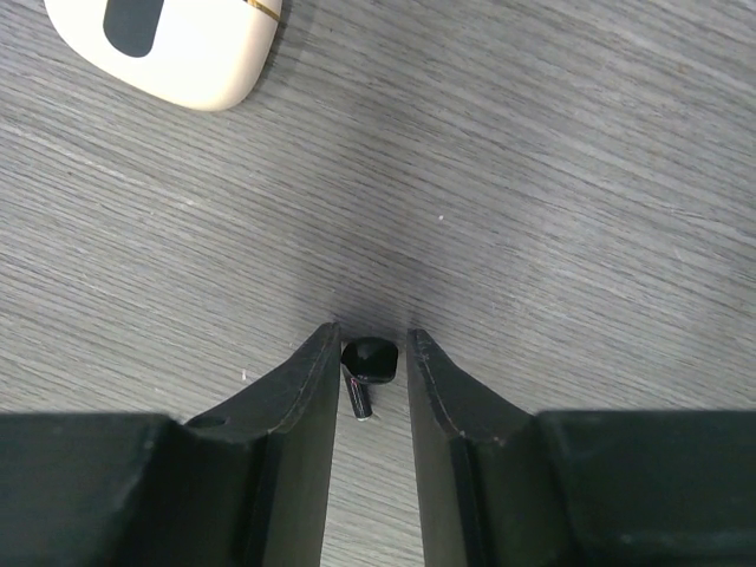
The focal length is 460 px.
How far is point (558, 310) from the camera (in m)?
0.145
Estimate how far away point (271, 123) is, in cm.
13.2
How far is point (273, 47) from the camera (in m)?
0.126
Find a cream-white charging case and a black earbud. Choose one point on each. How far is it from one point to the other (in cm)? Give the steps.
Cream-white charging case: pixel (195, 53), depth ≈ 10.7 cm
Black earbud: pixel (369, 357), depth ≈ 14.8 cm
Gap across the image ≈ 8.7 cm
Depth gap = 14.8 − 10.7 = 4.1 cm
Distance = √(gap across the image² + depth gap²) = √(8.7² + 4.1²) = 9.6 cm
